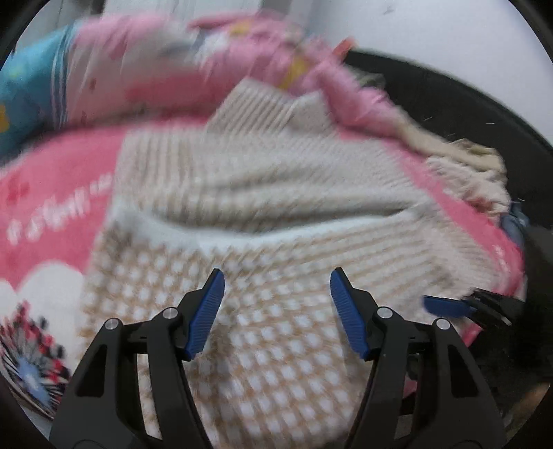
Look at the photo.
Relative to the camera, the surface at (104,233) sits at a depth of 110 mm.
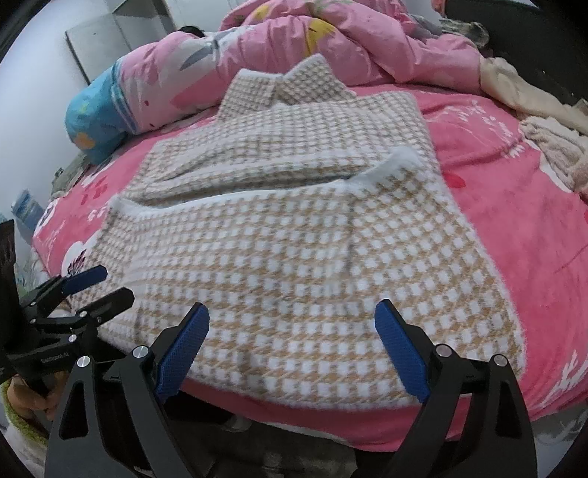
Relative to the camera, the surface at (139,79) sits at a depth of 414 mm.
